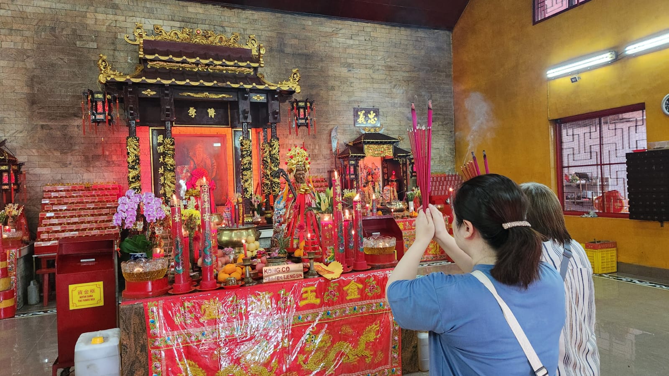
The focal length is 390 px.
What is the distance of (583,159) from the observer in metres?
6.82

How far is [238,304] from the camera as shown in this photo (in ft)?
7.42

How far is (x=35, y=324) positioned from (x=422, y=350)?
427 cm

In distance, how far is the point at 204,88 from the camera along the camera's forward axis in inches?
261

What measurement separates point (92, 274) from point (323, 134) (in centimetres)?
687

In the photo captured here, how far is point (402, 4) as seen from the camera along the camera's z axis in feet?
30.9

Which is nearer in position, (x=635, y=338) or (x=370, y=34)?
(x=635, y=338)

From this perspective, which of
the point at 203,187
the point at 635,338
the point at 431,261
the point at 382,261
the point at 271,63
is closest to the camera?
the point at 203,187

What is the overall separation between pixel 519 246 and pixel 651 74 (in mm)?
6417

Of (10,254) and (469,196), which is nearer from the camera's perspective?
(469,196)

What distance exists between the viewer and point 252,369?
2256 mm

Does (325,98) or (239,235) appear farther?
(325,98)

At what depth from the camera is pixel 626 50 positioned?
5875mm

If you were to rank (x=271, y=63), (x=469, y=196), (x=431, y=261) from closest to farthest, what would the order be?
(x=469, y=196), (x=431, y=261), (x=271, y=63)

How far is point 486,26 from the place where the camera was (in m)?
8.95

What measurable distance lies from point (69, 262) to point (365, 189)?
631 centimetres

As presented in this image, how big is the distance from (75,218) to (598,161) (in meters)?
8.65

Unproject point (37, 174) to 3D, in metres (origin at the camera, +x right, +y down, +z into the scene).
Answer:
(-5.27, -0.25, 6.93)

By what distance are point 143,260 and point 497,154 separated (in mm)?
8062

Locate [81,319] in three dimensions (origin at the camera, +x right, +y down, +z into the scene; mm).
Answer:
(-1725, 901, 2670)

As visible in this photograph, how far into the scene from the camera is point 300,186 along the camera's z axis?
346cm

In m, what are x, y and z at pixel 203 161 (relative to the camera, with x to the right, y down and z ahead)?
(-2.63, -0.53, 7.89)

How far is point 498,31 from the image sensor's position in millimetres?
8562
